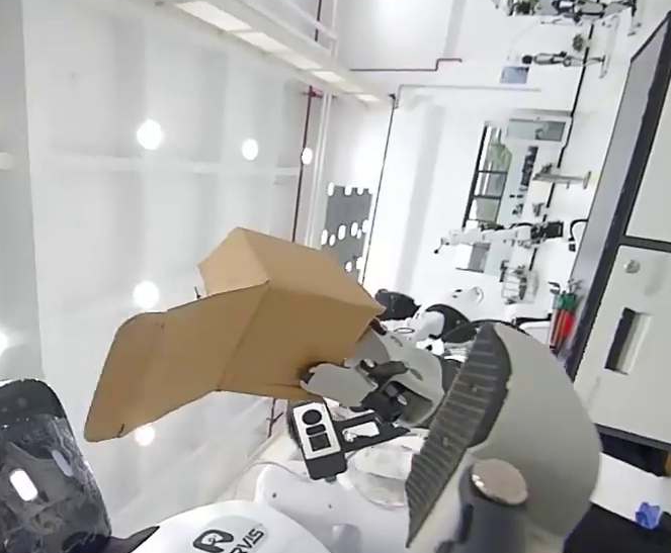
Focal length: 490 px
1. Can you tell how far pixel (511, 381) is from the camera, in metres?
Approximately 0.093 m.
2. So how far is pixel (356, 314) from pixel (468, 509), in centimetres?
Looks like 22.4 cm.
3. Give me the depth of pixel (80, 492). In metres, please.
It's about 0.455 m away.
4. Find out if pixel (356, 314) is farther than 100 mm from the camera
yes
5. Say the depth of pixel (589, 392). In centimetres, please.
Around 104.3 cm.
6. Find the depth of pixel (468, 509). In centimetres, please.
It's roughly 7.6 cm from the lens.
